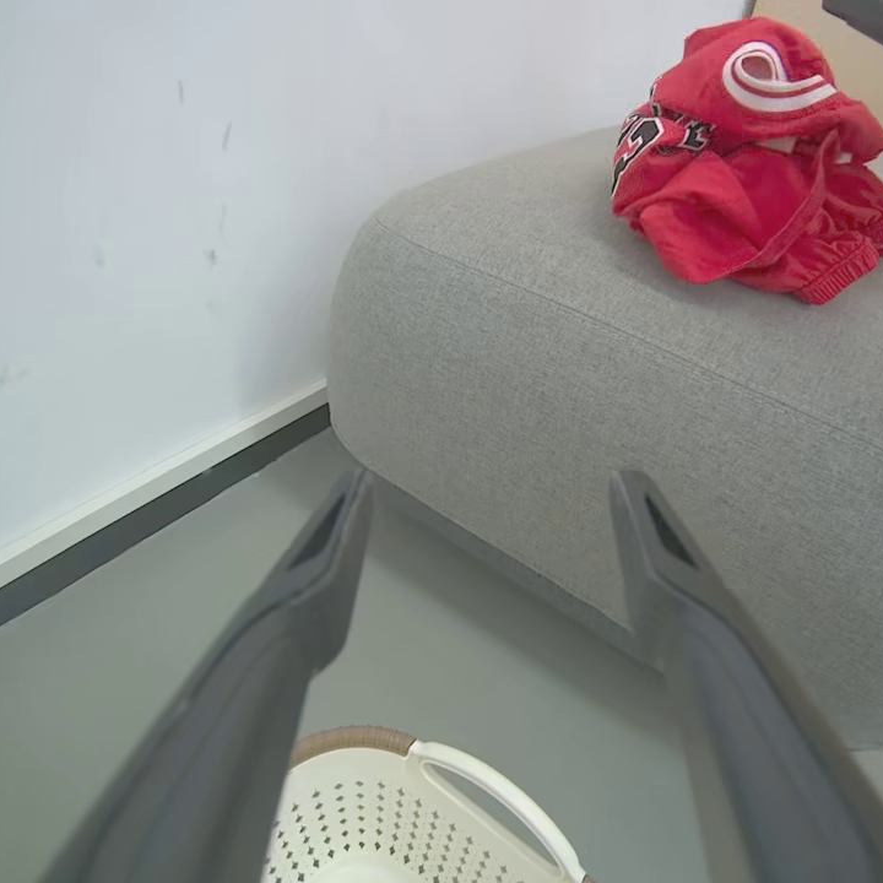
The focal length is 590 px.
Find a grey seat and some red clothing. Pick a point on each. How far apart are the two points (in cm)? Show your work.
Grey seat: at (682, 391), depth ~ 36.7 cm
Red clothing: at (756, 161), depth ~ 37.3 cm
Gap across the image ~ 15.9 cm
Depth gap = 37.3 - 36.7 = 0.6 cm
Total distance = sqrt(gap across the image**2 + depth gap**2) = sqrt(15.9**2 + 0.6**2) = 15.9 cm
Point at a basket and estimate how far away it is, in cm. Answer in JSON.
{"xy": [439, 785], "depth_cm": 34.3}
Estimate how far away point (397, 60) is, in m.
0.564
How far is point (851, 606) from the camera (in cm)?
35.0
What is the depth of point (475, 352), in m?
0.421
